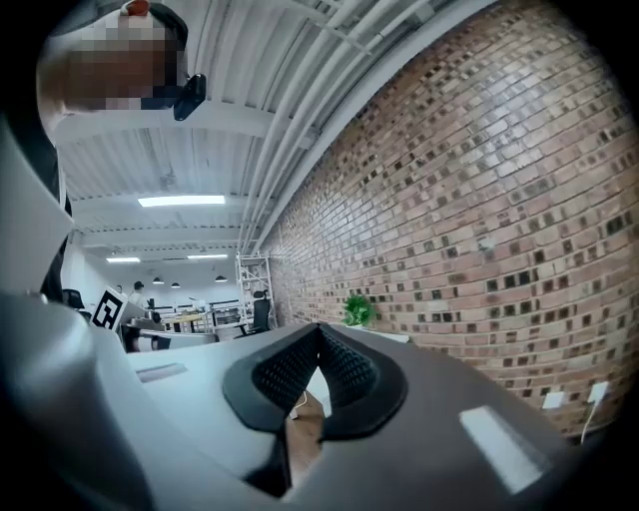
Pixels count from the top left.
Give the depth of the plant at (356, 309) relative to the camera.
(a) 159 centimeters
(b) 91 centimeters
(c) 52 centimeters
(b) 91 centimeters

How far apart, point to point, are the plant at (356, 309) and the point at (287, 272)?
(a) 72 centimeters
(b) 314 centimeters
(c) 654 centimeters
(d) 151 centimeters
(d) 151 centimeters

Could you estimate how far the point at (352, 218) is from the camera?
(a) 65 centimeters
(b) 179 centimeters
(c) 108 centimeters
(c) 108 centimeters

